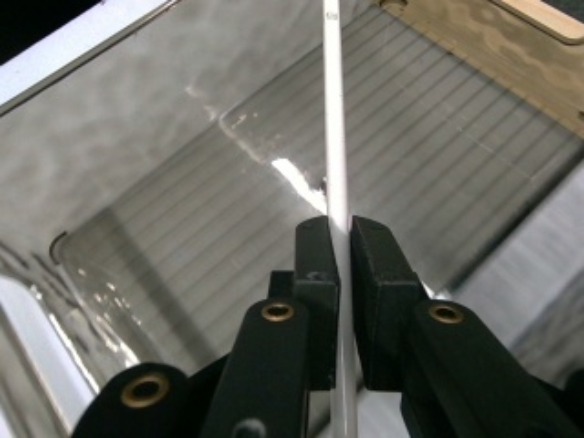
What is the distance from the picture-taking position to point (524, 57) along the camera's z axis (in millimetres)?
209

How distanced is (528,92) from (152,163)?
208 millimetres

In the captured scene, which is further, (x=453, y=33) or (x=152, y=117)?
(x=453, y=33)

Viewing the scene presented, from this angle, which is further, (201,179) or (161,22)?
(201,179)

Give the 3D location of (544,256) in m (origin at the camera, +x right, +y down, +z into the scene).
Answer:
(0.116, 0.017, 0.180)

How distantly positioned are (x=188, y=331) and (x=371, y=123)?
14.1 cm

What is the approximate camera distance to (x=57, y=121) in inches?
6.41

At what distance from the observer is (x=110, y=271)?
199 mm

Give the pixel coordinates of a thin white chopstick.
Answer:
(333, 137)

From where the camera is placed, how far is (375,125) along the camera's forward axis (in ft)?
0.704

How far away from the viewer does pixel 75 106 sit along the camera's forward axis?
6.45 inches

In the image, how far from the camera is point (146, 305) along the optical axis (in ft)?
0.624

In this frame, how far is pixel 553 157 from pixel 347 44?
0.130m

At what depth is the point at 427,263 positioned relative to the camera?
0.184 meters

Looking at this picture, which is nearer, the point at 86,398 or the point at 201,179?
the point at 86,398

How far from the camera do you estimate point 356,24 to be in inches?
9.56

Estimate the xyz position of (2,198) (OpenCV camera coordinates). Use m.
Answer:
(-0.122, -0.009, 0.169)

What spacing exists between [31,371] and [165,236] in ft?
0.295
